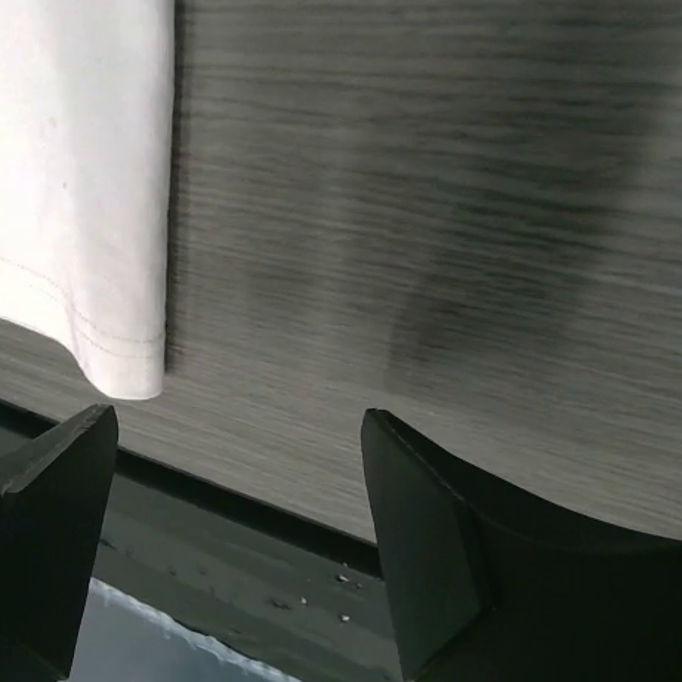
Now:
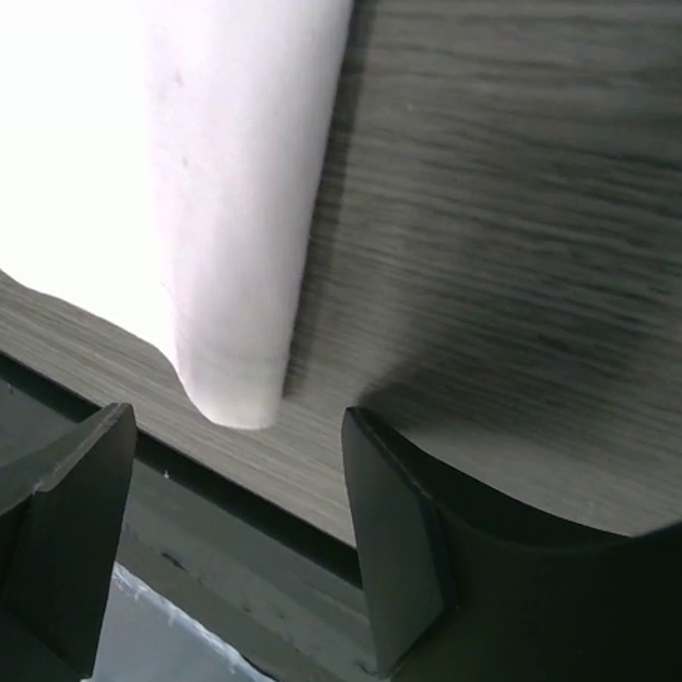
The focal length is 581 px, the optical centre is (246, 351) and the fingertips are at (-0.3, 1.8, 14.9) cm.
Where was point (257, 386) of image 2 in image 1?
[141, 363]
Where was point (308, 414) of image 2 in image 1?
[194, 386]
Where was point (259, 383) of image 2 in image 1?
[143, 361]
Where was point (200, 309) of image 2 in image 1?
[89, 305]
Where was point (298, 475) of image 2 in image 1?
[198, 441]
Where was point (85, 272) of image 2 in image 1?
out of view
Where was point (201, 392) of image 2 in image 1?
[97, 375]
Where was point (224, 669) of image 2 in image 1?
[159, 636]
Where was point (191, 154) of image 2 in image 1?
[69, 179]
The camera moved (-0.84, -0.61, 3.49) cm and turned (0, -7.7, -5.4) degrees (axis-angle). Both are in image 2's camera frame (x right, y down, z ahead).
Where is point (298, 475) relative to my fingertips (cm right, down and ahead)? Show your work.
Match in image 1: (198, 441)
Lens distortion: small
With the camera's turn undone = (198, 441) rotated by (0, 7.7, 5.4) degrees = (268, 440)
Parallax in y = 440 − 475 = -35 px
Pixels from centre = 440 − 351 = 89 px
Depth = (focal length × move down − pixels from centre × move ahead) ÷ parallax = (581 × (-0.61) − 89 × 3.49) ÷ (-35) = (-354.41 − 310.61) ÷ (-35) = -665.02 ÷ (-35) = 19.0 cm
Right of the camera = (x − centre x) × depth ÷ focal length = (298 − 246) × 19.0 ÷ 581 = 1.7 cm
Down from the camera = (y − centre y) × depth ÷ focal length = (475 − 351) × 19.0 ÷ 581 = 4.1 cm
From the fingertips = (right, down, depth) − fingertips = (1.7, 4.1, 19.0) − (-0.3, 1.8, 14.9) = (2.0, 2.3, 4.1) cm
Would closing now pinch that exact spot? no
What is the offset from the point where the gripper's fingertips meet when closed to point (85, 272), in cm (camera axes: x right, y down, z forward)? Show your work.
Match in image 1: out of view, so can't triangulate
Depth by eye ≈ 19.6 cm
Right of the camera = (x − centre x) × depth ÷ focal length = (85 − 246) × 19.6 ÷ 581 = -5.4 cm
Down from the camera = (y − centre y) × depth ÷ focal length = (272 − 351) × 19.6 ÷ 581 = -2.7 cm
From the fingertips = (right, down, depth) − fingertips = (-5.4, -2.7, 19.6) − (-0.3, 1.8, 14.9) = (-5.1, -4.5, 4.7) cm
Would closing now pinch that exact spot? no
